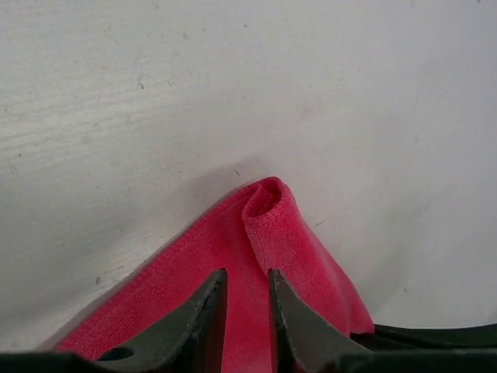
Question: Robot, how far forward along the approach axis is the towel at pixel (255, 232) from your fingertips (millimetres)?
Answer: 56

Question: Does the extended centerline of the gripper come within 24 millimetres of the towel? Answer yes or no.
Answer: no

